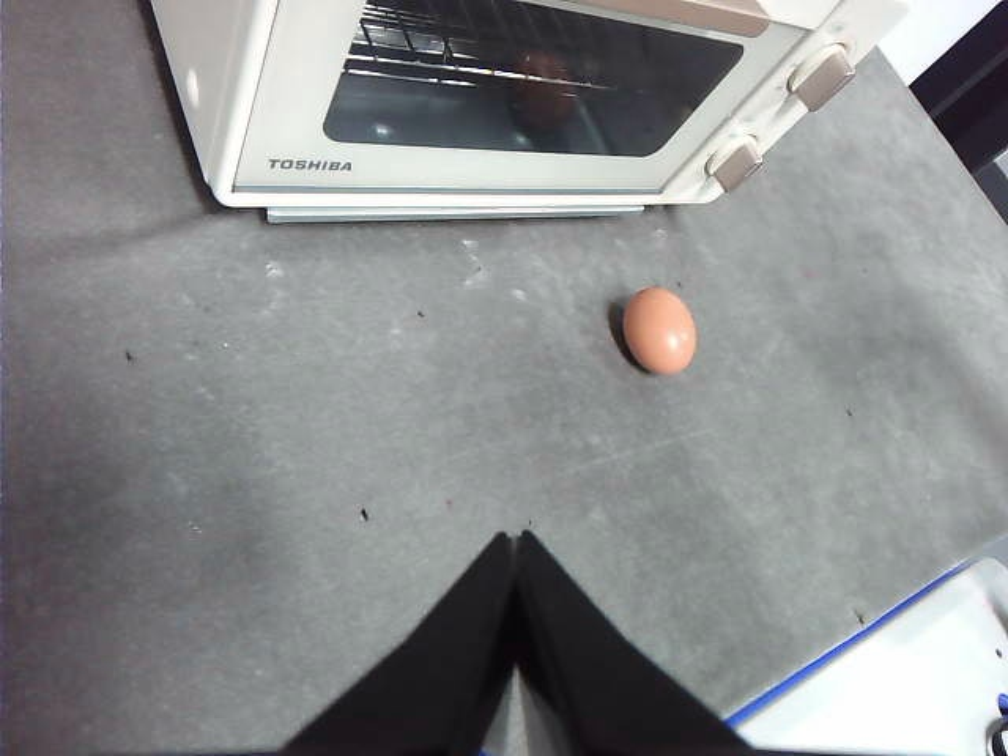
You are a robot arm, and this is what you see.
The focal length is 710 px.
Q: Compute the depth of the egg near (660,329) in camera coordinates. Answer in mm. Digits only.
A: 451
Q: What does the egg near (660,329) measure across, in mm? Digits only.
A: 45
